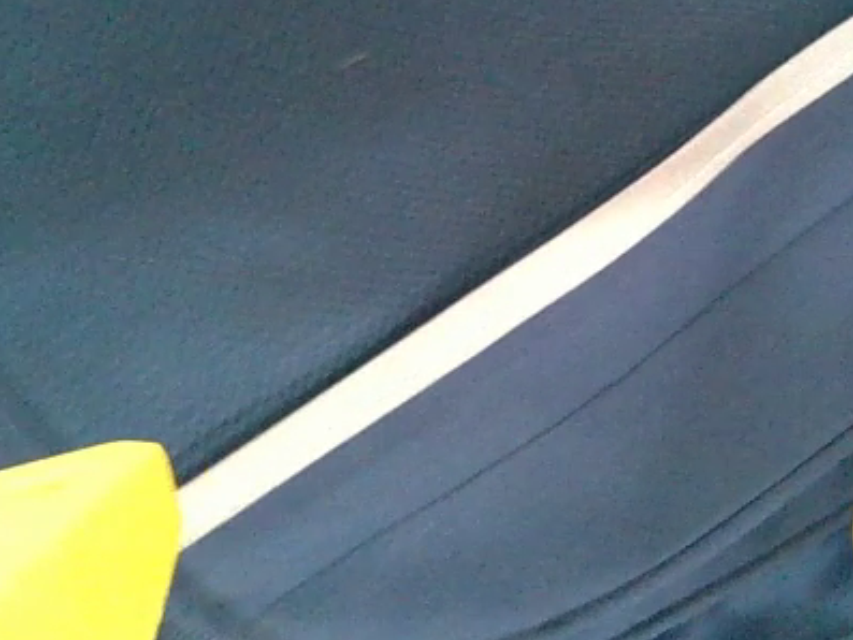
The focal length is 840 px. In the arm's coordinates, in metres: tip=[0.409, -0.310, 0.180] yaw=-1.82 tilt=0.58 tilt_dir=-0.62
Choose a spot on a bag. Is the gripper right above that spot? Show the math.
Bag: pixel (568, 138)
Where the gripper would land: (432, 392)
Error right in the picture: about 0.029 m
Error up in the picture: about 0.053 m
Picture right, in the arm's axes = (cos(yaw), sin(yaw)) = (cos(-1.82), sin(-1.82)) = (-0.247, -0.969)
Picture up, in the arm's axes = (-sin(yaw), cos(yaw)) = (0.969, -0.247)
Move = error right * picture right + error up * picture up = 0.029 * (-0.247, -0.969) + 0.053 * (0.969, -0.247) = (0.044, -0.041) m
Goal = tip + move = (0.409, -0.310) + (0.044, -0.041) = (0.453, -0.351) m
Distance to move = sqrt(0.044^2 + (-0.041)^2) = 0.060 m
Lined up (within 0.02 m)? 0.060 >= 0.02, so no
